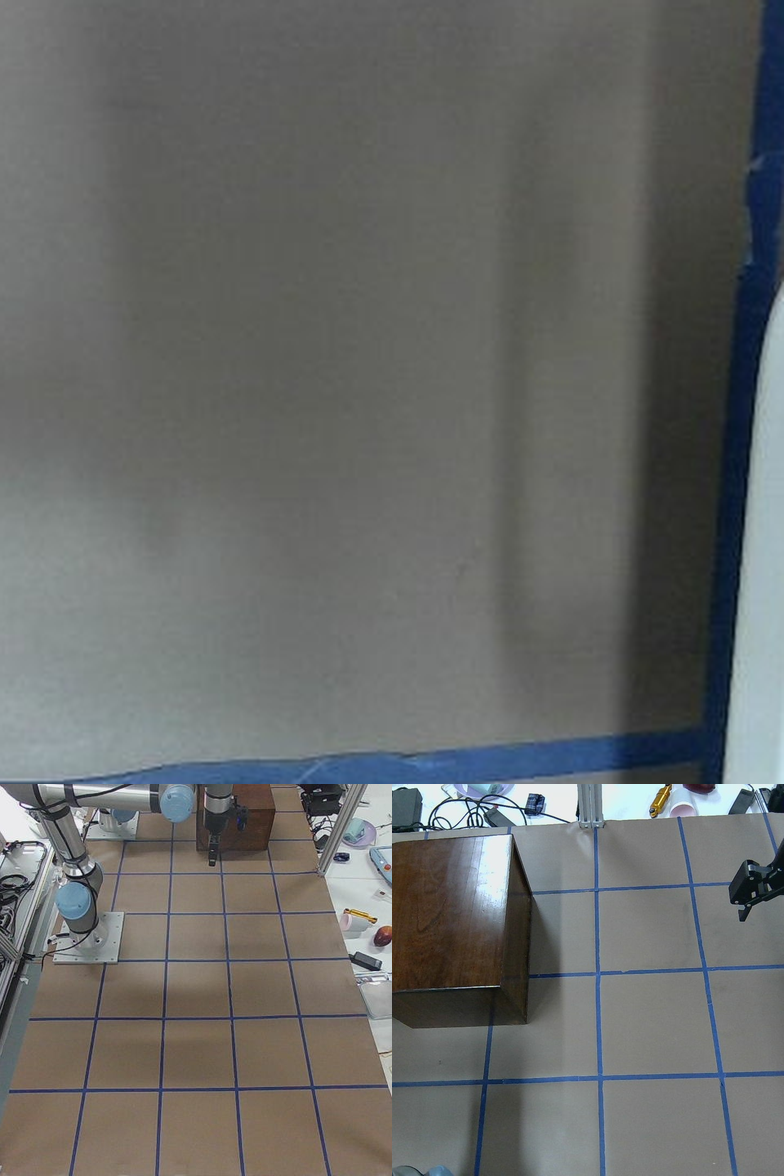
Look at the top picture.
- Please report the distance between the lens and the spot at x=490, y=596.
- That's 10.8 in.
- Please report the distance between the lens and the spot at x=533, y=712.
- That's 11.1 in.
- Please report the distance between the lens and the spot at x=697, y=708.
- That's 11.5 in.
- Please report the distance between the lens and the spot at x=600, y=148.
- That's 10.3 in.
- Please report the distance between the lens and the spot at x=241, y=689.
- That's 10.4 in.
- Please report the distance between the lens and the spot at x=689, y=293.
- That's 10.7 in.
